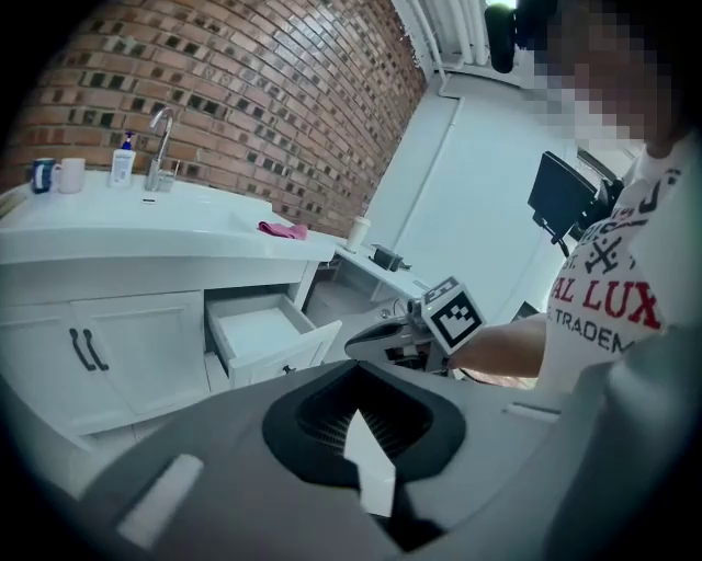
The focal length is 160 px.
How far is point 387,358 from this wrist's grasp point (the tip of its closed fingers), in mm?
134

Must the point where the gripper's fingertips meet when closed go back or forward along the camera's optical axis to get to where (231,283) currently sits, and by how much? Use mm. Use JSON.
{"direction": "forward", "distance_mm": 246}

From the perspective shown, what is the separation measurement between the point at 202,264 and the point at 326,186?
110.2cm

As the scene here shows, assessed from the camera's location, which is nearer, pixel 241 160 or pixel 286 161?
pixel 241 160

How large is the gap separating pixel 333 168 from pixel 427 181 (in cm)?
90.9

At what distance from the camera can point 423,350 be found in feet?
0.665

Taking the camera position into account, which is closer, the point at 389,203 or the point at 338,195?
the point at 338,195

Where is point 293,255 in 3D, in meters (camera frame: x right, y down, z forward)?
(-0.168, -0.060, 0.449)

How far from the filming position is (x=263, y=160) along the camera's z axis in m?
0.723

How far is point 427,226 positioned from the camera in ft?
4.635

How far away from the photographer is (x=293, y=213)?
1.060 m

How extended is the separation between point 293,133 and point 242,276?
917 millimetres

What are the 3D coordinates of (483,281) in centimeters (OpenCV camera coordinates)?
(110.8, 3.4, 119.9)

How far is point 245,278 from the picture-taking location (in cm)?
38.1

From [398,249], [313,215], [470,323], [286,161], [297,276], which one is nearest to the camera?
[470,323]

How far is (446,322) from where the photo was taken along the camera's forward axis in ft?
0.594

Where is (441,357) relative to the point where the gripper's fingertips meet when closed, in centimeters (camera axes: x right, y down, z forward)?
(10.8, 5.3, 8.0)

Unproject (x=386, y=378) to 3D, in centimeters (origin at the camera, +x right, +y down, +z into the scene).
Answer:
(1.8, 5.4, 7.9)

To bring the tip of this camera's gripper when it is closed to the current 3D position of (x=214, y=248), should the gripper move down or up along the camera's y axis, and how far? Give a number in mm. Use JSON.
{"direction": "up", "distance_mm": 110}

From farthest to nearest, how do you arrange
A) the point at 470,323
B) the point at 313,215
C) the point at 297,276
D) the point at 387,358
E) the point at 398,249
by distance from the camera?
the point at 398,249
the point at 313,215
the point at 297,276
the point at 387,358
the point at 470,323

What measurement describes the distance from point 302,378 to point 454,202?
170.5 cm

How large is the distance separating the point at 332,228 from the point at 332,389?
1458 mm

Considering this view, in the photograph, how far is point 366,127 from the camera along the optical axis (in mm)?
1097

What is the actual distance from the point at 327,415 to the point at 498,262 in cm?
164.9

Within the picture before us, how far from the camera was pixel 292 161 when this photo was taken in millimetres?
851

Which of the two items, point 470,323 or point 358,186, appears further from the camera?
point 358,186

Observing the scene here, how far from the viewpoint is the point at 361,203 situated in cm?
156.9
